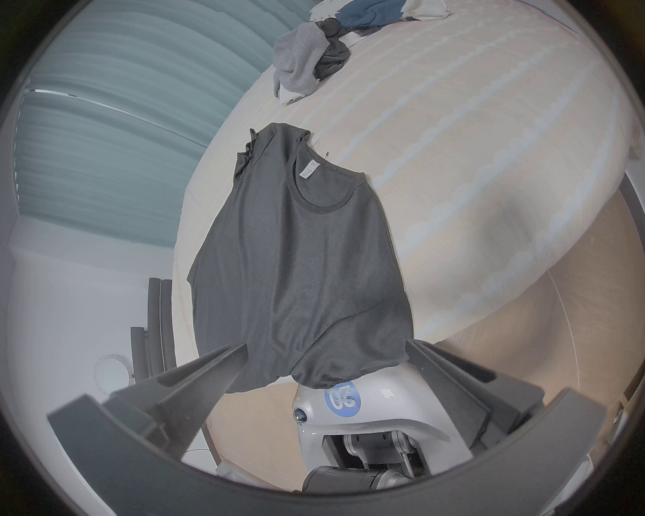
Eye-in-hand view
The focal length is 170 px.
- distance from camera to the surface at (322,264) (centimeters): 20.3
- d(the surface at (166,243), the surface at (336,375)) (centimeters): 280.6
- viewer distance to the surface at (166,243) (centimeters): 191.4
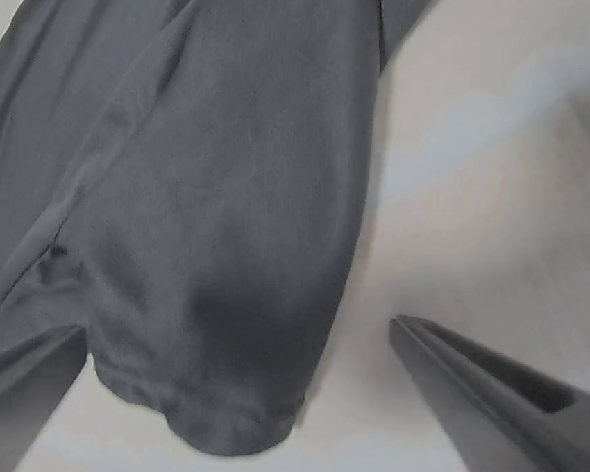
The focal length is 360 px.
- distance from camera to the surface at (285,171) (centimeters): 11.2
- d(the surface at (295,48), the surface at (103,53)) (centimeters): 13.6
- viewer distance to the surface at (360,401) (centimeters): 10.5
